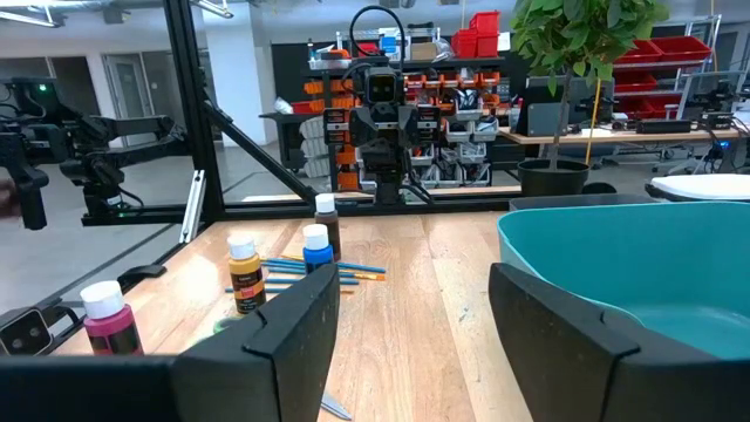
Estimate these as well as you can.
I need to point straight at the white cap near [102, 298]. How much left/right, how much up/down? A rough figure will do. Answer in a sentence. Answer: Centering the claw on the white cap near [102, 298] means moving it 0.20 metres to the left and 0.09 metres down.
Along the approach axis only, how far from the fingertips to the blue bottle? A rough figure will do. Answer in a sentence. Answer: The along-axis distance from the fingertips to the blue bottle works out to 0.28 metres.
In image terms, is the blue bottle left of the end effector? Answer: yes
How far is the white cap near [102, 298] beyond where the jaws currently end, along the gripper axis? A rough figure will do. Answer in a sentence. Answer: The approach depth from the fingertips to the white cap near [102, 298] is about 0.12 metres.
